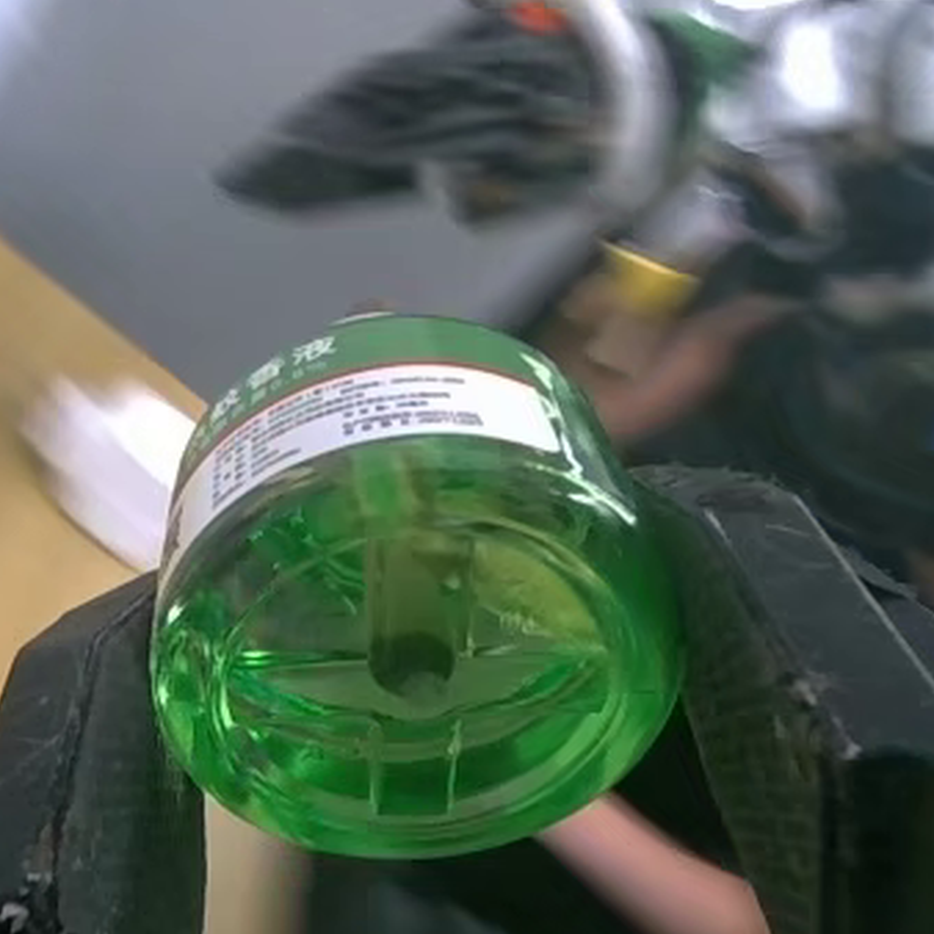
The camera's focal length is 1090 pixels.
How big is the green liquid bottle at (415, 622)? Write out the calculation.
True size ≈ 4.8 cm
Edge pixels: (415, 319), (415, 855)
Apparent size = 855 - 319 = 536 px
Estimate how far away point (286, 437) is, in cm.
8.7
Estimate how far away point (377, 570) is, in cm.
8.4
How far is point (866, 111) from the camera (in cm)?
32.5
